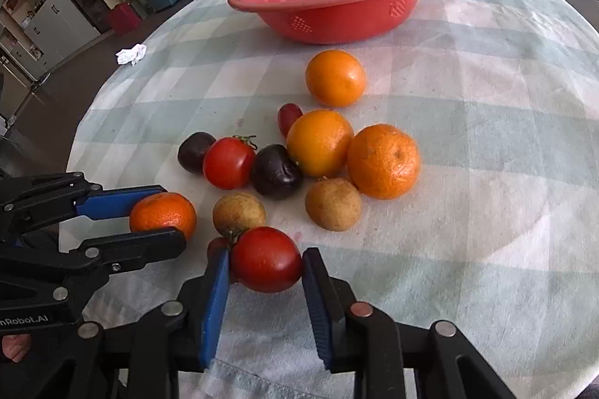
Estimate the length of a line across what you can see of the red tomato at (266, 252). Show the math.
Actual size ≈ 2.8 cm
Edges: (266, 226), (266, 292)
Apparent size = 292 − 226 = 66 px
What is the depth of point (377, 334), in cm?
6.7
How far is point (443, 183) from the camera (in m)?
0.129
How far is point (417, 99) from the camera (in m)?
0.161
